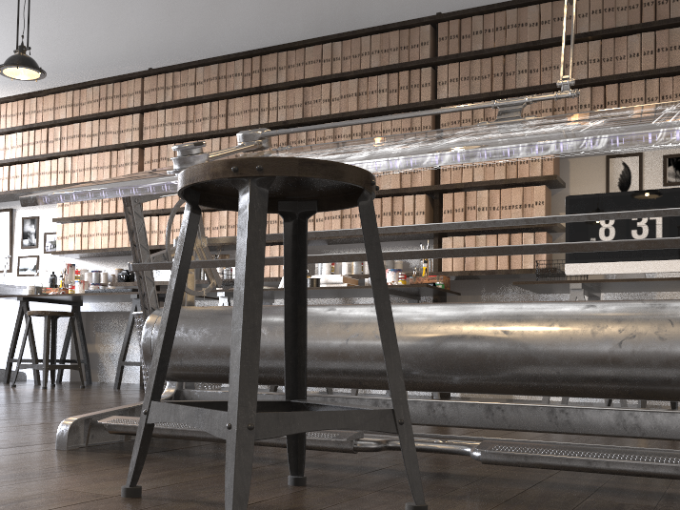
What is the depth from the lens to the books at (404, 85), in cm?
554.2
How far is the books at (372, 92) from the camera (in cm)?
565.5
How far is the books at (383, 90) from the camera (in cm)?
561.6
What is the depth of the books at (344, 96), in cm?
575.6
